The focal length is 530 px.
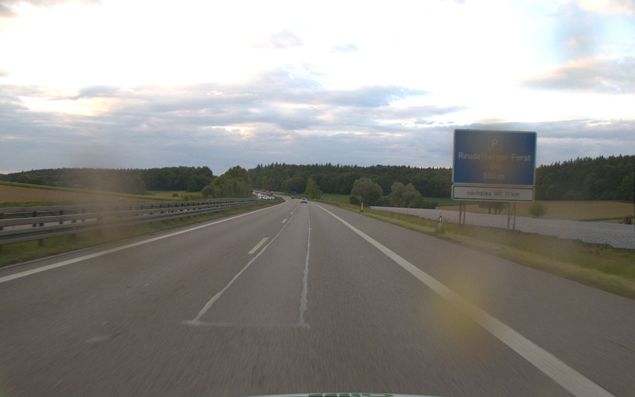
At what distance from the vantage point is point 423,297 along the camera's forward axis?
27.2 feet

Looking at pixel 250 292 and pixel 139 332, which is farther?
pixel 250 292

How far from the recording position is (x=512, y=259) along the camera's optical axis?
13.8 m

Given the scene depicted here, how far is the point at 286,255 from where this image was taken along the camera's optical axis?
1405cm

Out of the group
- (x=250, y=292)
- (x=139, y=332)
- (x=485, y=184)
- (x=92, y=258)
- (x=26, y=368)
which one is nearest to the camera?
(x=26, y=368)

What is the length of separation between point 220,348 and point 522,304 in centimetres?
456

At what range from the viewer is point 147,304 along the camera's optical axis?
24.6 ft

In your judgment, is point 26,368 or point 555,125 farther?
point 555,125

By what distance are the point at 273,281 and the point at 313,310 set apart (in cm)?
267

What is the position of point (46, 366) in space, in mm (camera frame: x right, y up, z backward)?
(-2468, -1460, -4773)

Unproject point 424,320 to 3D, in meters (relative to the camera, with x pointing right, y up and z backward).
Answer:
(1.29, -1.51, -6.77)

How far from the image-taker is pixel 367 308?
737 cm

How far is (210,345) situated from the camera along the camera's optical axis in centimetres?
553

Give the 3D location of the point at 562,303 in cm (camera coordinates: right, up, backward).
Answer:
(352, -152, -786)

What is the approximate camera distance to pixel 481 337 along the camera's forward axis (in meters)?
5.93

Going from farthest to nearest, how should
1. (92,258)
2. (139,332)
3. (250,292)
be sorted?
1. (92,258)
2. (250,292)
3. (139,332)

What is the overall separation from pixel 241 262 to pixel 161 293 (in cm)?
399

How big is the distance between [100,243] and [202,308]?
34.3 ft

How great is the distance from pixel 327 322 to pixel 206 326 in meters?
1.45

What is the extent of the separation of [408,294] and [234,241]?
11.1m

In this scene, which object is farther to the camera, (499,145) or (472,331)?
(499,145)

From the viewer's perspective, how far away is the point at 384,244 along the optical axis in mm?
17559

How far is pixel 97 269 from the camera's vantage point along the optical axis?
1094cm
